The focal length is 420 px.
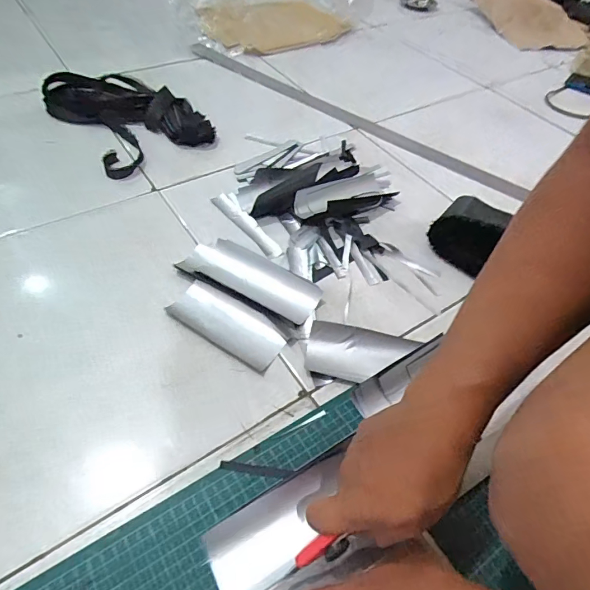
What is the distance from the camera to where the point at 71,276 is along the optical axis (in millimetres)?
505

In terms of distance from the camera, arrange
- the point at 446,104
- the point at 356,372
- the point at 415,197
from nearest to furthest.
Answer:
the point at 356,372
the point at 415,197
the point at 446,104

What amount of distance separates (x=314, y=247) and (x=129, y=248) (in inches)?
9.64

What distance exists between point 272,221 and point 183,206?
12.9cm

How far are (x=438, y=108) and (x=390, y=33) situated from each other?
0.366 meters

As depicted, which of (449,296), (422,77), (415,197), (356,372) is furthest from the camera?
(422,77)

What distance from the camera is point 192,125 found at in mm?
684

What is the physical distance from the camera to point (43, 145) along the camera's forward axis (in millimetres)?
661

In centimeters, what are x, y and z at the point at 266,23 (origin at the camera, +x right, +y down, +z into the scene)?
(-6.8, -64.4, 98.5)

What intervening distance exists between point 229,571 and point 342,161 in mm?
570

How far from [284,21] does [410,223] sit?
69.5 centimetres

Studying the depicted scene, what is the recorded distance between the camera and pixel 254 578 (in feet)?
1.046

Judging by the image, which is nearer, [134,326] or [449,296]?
[134,326]

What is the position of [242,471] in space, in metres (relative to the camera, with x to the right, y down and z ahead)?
(-0.048, 0.163, 0.384)

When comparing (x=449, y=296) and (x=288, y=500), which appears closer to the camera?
(x=288, y=500)

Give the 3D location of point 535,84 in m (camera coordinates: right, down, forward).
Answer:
(0.597, -0.522, 1.030)

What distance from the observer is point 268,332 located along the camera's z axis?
478 millimetres

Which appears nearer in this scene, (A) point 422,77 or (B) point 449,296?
(B) point 449,296

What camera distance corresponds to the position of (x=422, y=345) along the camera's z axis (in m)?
0.468

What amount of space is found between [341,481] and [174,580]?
0.157 m

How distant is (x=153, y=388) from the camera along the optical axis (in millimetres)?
433

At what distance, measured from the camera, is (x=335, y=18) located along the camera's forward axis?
1016 millimetres

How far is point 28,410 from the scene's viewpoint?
41.6 cm
